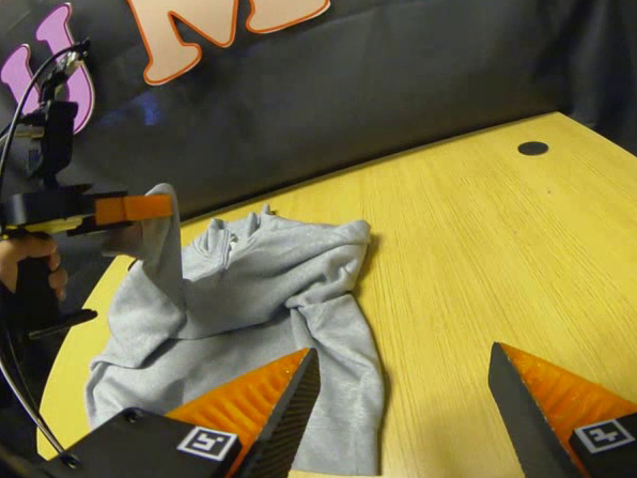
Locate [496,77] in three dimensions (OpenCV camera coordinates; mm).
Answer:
(322, -347, 515)

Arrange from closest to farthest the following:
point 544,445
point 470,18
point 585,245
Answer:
point 544,445 → point 585,245 → point 470,18

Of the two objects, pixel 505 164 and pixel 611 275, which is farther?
pixel 505 164

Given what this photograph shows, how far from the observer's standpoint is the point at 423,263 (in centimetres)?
39.1

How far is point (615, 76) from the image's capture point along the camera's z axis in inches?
17.28

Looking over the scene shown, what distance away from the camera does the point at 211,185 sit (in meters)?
0.725

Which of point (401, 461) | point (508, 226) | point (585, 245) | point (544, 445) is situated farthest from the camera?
point (508, 226)

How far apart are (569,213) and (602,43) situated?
50.1cm

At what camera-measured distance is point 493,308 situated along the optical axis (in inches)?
11.71

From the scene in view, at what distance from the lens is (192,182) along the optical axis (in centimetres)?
71.9

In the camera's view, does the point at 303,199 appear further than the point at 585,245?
Yes

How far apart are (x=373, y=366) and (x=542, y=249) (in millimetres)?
232

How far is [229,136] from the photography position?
2.125ft

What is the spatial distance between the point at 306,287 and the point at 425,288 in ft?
0.442

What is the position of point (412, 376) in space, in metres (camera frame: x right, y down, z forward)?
(0.078, 0.144, 0.282)

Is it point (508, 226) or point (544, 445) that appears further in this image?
point (508, 226)

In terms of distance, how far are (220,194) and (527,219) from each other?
24.01 inches

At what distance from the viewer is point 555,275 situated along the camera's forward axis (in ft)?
0.942

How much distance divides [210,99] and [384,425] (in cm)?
64.6

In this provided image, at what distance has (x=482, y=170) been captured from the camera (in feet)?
1.601

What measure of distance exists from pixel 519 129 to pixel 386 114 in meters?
0.266

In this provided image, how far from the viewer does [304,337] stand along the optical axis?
343 millimetres

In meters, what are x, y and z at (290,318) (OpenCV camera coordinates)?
(-0.036, 0.105, 0.396)
